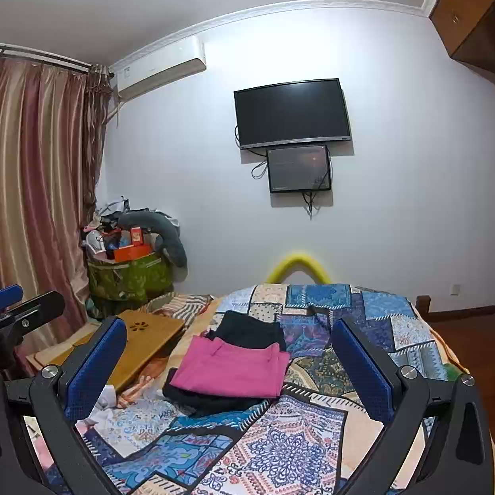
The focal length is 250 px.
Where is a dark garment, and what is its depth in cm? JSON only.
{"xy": [240, 330], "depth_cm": 65.9}
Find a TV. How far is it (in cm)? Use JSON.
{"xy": [306, 111], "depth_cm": 129.0}
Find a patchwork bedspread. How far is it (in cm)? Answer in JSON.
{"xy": [293, 448], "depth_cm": 27.8}
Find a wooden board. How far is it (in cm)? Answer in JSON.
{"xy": [150, 332], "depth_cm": 87.8}
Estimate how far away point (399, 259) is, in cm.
134.6
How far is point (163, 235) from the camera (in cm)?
174.9
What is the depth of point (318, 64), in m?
1.219
